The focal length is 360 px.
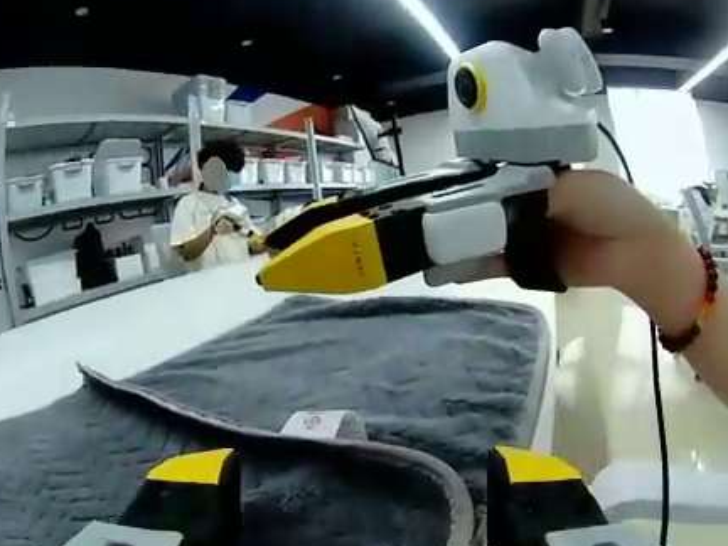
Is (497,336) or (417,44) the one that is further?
(417,44)

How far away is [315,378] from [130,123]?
258.5 centimetres

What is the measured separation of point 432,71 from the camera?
13.479 ft

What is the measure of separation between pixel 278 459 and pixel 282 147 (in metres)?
4.011

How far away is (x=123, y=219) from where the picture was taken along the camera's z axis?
238.7 cm

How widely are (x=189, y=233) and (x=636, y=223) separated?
1.558 meters

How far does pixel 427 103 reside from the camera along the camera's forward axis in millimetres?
4894

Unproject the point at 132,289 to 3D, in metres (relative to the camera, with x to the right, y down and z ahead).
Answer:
(-1.546, 0.084, 2.025)

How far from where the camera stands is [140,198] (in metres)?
1.980

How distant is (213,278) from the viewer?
0.968 meters

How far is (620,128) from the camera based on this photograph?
4068mm

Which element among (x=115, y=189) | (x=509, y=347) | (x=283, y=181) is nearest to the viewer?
(x=509, y=347)

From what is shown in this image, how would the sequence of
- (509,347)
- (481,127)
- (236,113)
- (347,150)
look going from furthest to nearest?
(347,150)
(236,113)
(509,347)
(481,127)

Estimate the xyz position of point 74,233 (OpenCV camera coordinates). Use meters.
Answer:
(-2.129, -0.336, 1.992)

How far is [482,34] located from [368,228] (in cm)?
436.1

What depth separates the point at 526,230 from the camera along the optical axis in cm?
15.0

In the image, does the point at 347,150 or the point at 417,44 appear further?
the point at 347,150

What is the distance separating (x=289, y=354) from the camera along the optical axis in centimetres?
30.9

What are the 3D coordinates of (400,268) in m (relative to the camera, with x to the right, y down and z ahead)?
(0.014, -0.002, 0.137)

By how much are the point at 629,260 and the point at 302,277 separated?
0.557 ft

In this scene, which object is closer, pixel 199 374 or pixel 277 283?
pixel 277 283

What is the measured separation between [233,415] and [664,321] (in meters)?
0.280

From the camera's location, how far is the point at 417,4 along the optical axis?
7.457 ft
